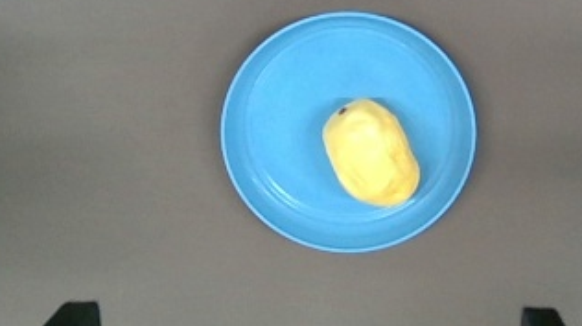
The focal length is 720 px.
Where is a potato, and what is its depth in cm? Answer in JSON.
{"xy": [372, 153], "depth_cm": 52.9}
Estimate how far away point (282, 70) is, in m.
0.554
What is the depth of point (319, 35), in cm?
54.5
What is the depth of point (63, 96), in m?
0.565
